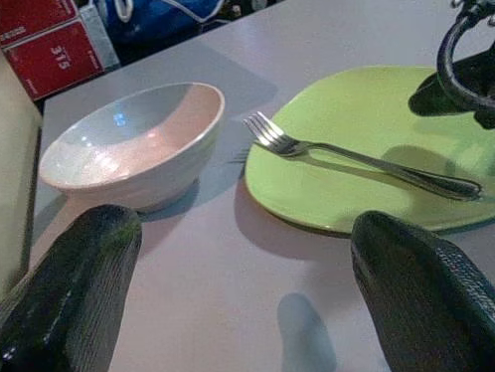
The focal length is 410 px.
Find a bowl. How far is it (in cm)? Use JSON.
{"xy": [134, 146], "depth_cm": 38.7}
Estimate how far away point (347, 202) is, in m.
0.272
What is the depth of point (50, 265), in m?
0.069
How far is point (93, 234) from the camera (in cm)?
7.9
